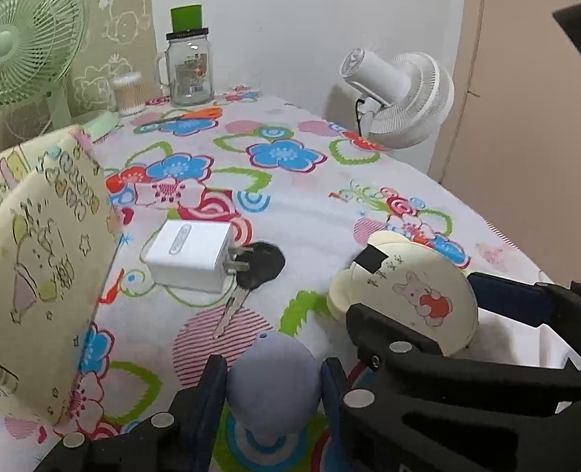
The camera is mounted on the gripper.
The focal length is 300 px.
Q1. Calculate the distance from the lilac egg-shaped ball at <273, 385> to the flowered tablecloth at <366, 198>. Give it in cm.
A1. 19.5 cm

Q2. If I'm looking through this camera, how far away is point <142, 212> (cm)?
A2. 23.1 cm

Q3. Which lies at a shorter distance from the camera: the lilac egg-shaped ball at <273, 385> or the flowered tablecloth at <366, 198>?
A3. the lilac egg-shaped ball

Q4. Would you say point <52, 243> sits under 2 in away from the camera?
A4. no

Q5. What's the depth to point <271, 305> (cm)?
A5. 16.9 cm

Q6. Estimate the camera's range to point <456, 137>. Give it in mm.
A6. 1054 mm

